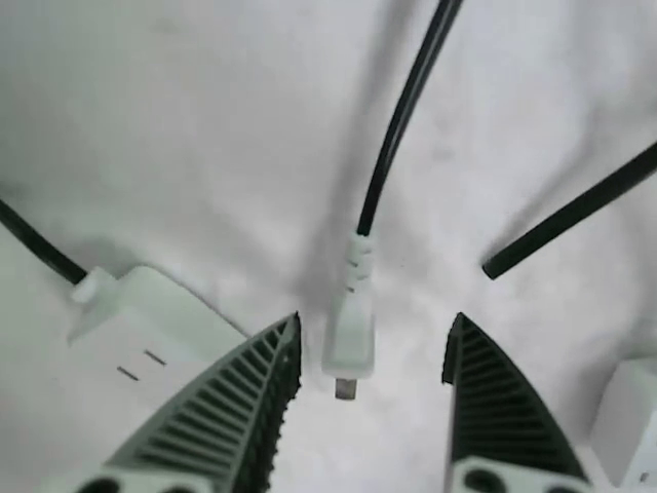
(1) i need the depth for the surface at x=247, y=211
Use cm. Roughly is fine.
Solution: 13cm
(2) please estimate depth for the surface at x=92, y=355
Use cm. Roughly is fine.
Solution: 14cm
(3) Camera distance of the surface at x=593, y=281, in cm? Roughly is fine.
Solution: 14cm
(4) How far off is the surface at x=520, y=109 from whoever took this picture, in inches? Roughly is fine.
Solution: 4in
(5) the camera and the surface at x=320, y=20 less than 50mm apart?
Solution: nope
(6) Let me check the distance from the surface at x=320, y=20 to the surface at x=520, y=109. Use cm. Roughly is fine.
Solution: 5cm
